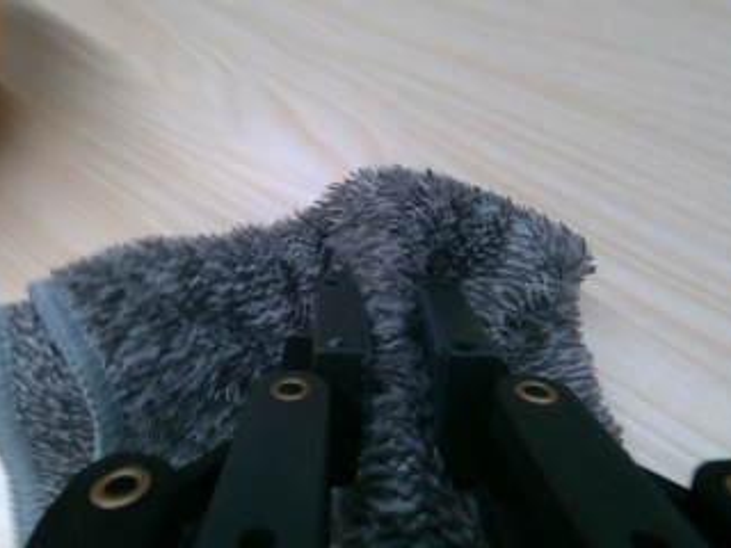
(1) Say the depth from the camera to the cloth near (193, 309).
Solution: Around 8.7 centimetres.
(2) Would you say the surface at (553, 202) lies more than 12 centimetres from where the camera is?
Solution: yes
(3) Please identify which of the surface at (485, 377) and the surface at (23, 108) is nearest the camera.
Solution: The nearer one is the surface at (485, 377).
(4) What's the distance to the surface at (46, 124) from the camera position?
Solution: 17.7 centimetres, roughly.
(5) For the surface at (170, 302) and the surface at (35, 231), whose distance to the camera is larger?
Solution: The surface at (35, 231) is the more distant one.
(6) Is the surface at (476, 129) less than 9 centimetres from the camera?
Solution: no
